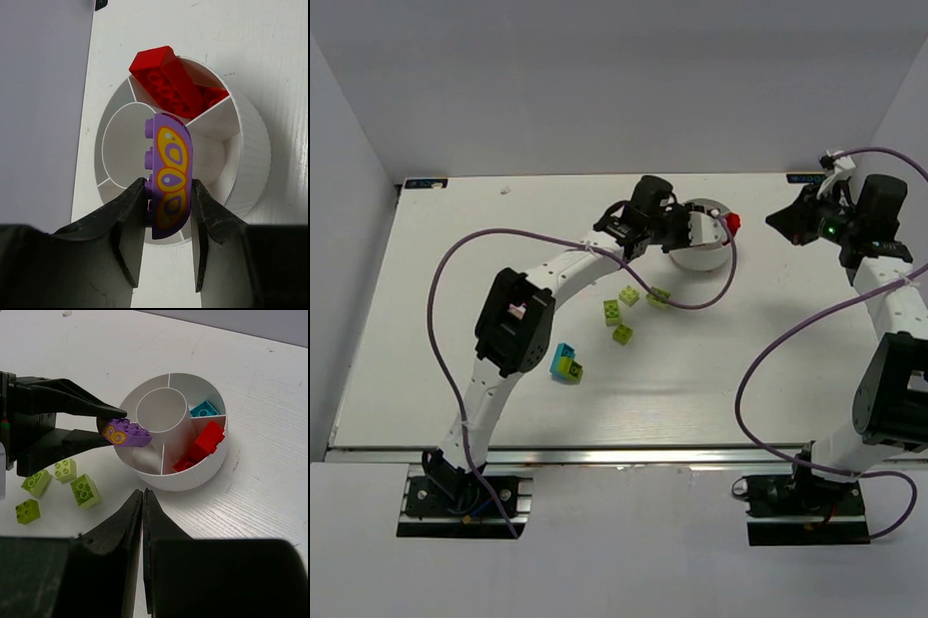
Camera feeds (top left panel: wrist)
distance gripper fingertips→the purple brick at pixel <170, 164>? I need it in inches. Roughly 1.3 inches
